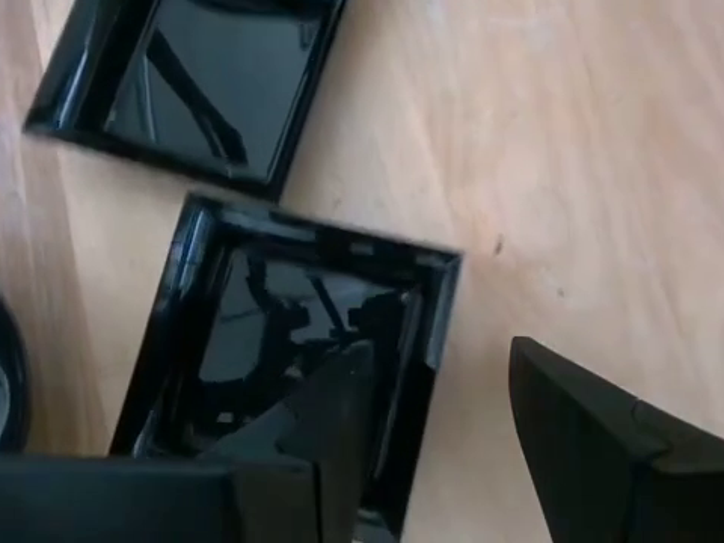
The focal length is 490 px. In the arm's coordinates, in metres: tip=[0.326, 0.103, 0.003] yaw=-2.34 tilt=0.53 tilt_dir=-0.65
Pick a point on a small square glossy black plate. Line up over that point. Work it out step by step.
Small square glossy black plate: pixel (178, 85)
Where the gripper would land: (436, 355)
Offset right in the image ≈ -0.062 m
Offset up in the image ≈ 0.064 m
Image right, in the arm's axes = (cos(yaw), sin(yaw)) = (cos(-2.34), sin(-2.34)) = (-0.696, -0.718)
Image up, in the arm's axes = (-sin(yaw), cos(yaw)) = (0.718, -0.696)
Move = offset right × image right + offset up × image up = -0.062 × (-0.696, -0.718) + 0.064 × (0.718, -0.696) = (0.089, 0.000) m
Goal = tip + move = (0.326, 0.103) + (0.089, 0.000) = (0.415, 0.103) m
Length of the move = √(0.089² + 0.000²) = 0.089 m
Lined up to begin with (within 0.02 m)? 0.089 ≥ 0.02, so no
